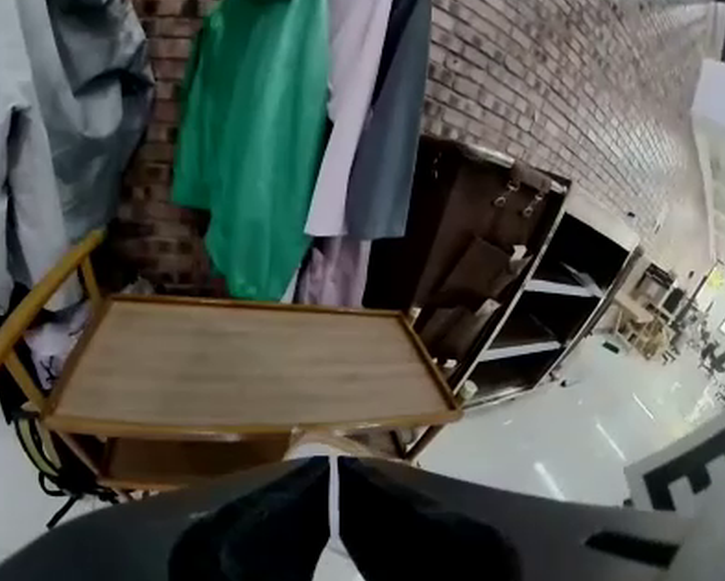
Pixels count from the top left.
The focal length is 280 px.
Operator: camera distance: pixel [528, 404] less than pixel [369, 401]? Answer yes or no.
Robot: No
Operator: What's the spatial distance between pixel [157, 200] and pixel [334, 233]?
Robot: Approximately 0.635 m
Operator: I want to know how far pixel [157, 200] is from the camera.
Robot: Approximately 0.721 m
Operator: Which is closest to the camera between pixel [480, 181] and pixel [563, 166]?
Robot: Pixel [480, 181]
Operator: Camera-to-pixel [141, 115] range?
Robot: Approximately 0.559 m
Operator: Can you measure pixel [563, 166] to pixel [480, 181]?
Robot: Approximately 1.186 m
Operator: In three-dimensional space, how far apart are pixel [141, 115] and pixel [369, 401]?
Robot: Approximately 0.902 m
